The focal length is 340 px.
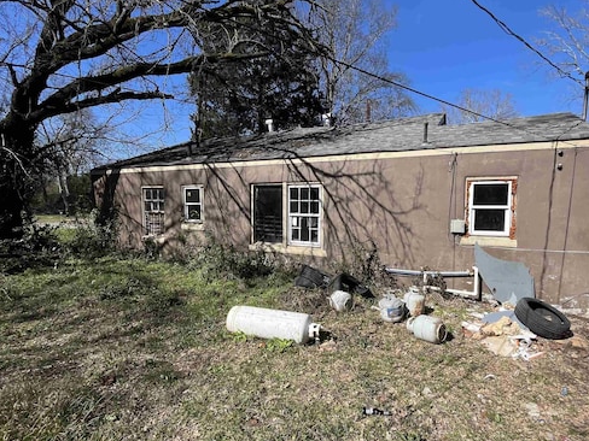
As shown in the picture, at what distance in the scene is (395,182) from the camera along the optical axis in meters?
7.91

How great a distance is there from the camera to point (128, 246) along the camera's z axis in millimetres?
12820

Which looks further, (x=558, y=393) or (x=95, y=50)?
(x=95, y=50)

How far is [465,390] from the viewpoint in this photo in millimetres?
3839

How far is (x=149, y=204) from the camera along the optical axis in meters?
12.3

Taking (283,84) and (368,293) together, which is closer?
(368,293)

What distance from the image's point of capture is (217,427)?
338 centimetres

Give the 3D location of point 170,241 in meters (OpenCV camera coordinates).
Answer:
(-3.98, 0.70, 11.61)

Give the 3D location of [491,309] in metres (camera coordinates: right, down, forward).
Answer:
(3.92, 1.76, 6.48)

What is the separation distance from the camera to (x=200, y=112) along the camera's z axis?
11.3 m

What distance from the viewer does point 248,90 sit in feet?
74.3

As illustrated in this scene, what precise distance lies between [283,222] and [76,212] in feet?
27.4

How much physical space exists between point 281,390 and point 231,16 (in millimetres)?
9366

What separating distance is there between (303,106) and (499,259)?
62.8ft

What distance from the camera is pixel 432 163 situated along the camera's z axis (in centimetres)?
739

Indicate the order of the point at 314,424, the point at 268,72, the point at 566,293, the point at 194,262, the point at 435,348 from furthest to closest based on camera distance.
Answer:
the point at 268,72 > the point at 194,262 > the point at 566,293 > the point at 435,348 > the point at 314,424

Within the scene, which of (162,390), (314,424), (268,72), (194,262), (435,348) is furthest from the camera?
(268,72)

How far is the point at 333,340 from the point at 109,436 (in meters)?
3.05

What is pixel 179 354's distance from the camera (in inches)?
196

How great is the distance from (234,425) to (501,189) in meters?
6.78

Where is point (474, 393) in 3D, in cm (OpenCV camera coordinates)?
(210, 201, 379)

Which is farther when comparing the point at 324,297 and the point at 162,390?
the point at 324,297

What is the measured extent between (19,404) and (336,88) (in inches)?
981
